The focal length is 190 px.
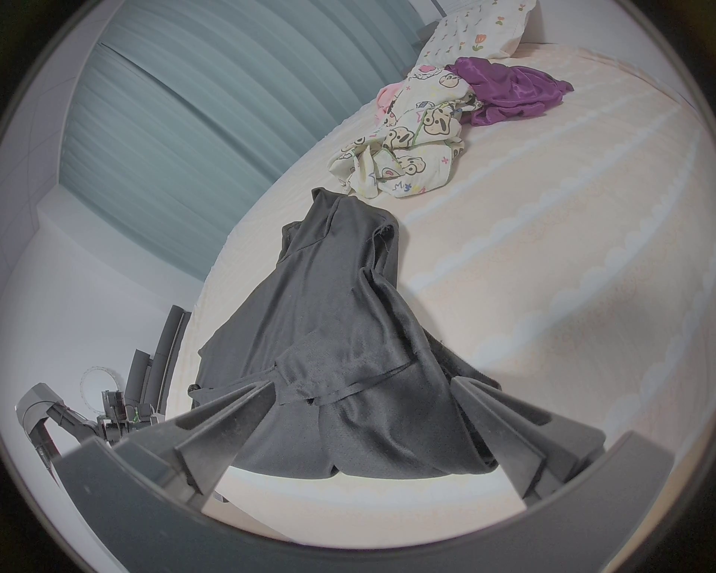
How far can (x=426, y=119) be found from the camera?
17.8 cm

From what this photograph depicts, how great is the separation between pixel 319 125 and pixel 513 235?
4.986 feet

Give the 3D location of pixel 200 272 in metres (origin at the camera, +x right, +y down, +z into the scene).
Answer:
(-1.998, -0.178, 2.036)

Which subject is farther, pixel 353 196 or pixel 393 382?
pixel 353 196

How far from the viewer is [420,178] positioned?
19.2cm

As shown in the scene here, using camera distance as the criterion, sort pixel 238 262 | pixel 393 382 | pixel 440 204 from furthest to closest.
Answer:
pixel 238 262 > pixel 440 204 > pixel 393 382

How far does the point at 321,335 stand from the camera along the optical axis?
18.9cm

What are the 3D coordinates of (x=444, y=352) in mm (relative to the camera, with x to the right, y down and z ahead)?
(59, 45, 121)

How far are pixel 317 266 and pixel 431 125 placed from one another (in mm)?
232

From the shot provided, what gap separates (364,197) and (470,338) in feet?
0.763

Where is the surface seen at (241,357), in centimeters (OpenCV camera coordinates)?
(-19.1, 11.7, 27.8)

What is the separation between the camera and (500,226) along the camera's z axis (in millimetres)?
136

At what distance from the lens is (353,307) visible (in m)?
0.181

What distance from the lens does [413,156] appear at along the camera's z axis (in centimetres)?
20.6

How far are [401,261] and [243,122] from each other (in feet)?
5.324

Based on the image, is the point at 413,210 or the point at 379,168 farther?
the point at 379,168

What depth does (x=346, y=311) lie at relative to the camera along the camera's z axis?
18.6cm

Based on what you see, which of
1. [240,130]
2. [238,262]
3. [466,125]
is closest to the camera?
[466,125]

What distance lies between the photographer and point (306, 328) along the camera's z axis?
21.8cm

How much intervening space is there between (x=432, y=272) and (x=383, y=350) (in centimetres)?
7.8

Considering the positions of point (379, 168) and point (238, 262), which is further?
point (238, 262)

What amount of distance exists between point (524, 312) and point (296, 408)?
207 mm

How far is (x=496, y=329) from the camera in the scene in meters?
0.109
